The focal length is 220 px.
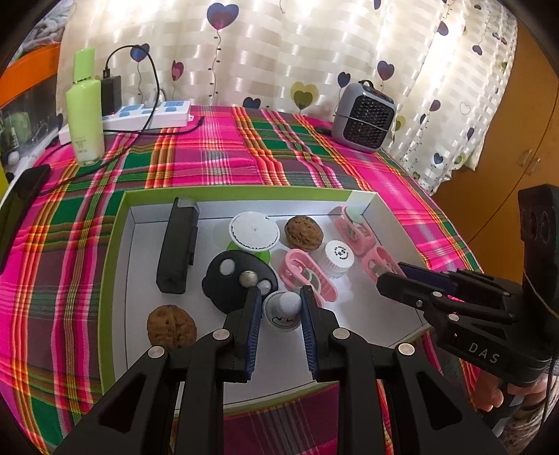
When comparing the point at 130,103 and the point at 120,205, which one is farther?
the point at 130,103

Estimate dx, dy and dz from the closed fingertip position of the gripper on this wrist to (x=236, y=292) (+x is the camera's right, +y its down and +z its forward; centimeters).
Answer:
(-2.5, -0.3, -0.8)

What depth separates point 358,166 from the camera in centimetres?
33.5

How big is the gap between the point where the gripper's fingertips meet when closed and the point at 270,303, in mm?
11

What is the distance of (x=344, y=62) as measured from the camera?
38.3 centimetres

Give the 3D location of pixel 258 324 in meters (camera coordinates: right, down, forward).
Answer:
(-0.010, 0.042, 0.099)

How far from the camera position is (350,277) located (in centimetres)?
17.7

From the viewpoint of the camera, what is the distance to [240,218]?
14.2 centimetres

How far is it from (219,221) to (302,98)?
44.8cm

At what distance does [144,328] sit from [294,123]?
428 mm

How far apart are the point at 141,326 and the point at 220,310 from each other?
2.15 inches

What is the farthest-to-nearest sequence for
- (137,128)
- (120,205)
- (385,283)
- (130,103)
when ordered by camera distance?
(130,103), (137,128), (385,283), (120,205)

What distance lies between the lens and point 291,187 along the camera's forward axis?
177 mm

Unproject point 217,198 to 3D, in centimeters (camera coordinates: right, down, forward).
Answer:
(-4.9, -3.1, 16.3)

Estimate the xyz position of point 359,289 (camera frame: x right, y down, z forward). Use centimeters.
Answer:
(6.8, 4.4, 17.0)

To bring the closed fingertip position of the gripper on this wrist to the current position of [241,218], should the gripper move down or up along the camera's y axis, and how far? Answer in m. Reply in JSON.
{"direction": "up", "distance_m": 0.047}

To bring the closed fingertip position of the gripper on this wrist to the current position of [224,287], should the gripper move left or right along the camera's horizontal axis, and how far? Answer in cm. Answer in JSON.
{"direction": "left", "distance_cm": 3.2}

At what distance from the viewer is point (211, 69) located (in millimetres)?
330

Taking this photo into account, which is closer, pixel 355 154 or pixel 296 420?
pixel 296 420

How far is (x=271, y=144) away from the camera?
30.5cm

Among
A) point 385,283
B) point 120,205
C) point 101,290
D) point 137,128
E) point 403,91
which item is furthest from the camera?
point 403,91

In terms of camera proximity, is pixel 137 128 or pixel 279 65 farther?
pixel 279 65

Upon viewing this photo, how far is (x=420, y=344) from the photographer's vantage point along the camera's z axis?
146mm

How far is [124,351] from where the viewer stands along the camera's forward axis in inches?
3.54

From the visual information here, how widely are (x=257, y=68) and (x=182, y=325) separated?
1.599 feet

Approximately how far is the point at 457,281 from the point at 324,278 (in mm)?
112

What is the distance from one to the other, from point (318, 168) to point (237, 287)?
211mm
